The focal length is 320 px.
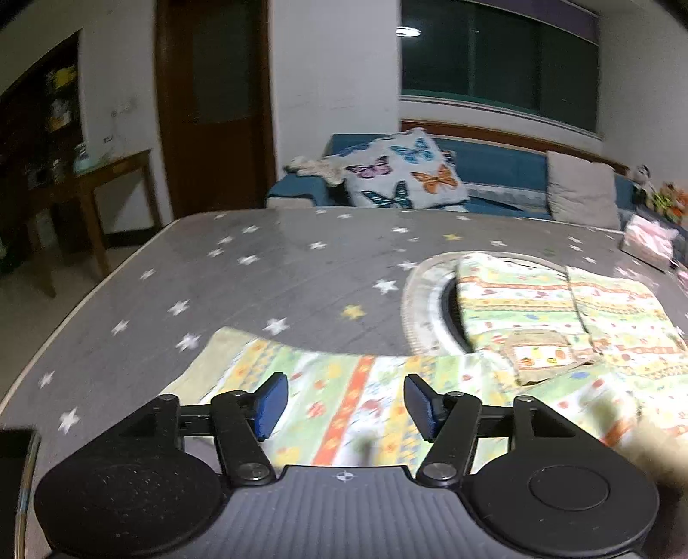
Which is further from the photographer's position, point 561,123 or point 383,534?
point 561,123

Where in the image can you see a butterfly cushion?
(404, 172)

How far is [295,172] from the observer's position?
1444mm

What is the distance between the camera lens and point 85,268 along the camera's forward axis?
6.802 ft

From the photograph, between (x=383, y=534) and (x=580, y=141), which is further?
(x=580, y=141)

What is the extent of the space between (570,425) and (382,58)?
83.32 inches

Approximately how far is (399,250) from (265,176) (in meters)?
1.903

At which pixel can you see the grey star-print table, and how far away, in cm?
[258,275], 39.6 cm

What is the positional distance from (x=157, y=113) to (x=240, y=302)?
89.68 inches

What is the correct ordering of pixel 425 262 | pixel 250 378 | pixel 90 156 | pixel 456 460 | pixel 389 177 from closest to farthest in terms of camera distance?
1. pixel 456 460
2. pixel 250 378
3. pixel 425 262
4. pixel 389 177
5. pixel 90 156

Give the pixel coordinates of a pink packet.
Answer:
(649, 241)

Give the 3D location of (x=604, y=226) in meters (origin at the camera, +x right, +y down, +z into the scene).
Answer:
(1.692, -0.499, 1.572)

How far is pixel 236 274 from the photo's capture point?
15.74 inches

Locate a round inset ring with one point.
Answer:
(424, 297)

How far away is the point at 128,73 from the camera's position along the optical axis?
1.482 meters

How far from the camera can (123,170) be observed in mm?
1615

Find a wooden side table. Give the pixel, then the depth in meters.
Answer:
(115, 170), 1.528 meters

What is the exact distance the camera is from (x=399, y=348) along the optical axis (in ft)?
0.925

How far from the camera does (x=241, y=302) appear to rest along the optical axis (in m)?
0.345

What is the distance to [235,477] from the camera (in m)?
0.057

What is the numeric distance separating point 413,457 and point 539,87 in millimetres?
3211

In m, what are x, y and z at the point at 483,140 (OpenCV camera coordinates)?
(0.961, -1.146, 1.915)
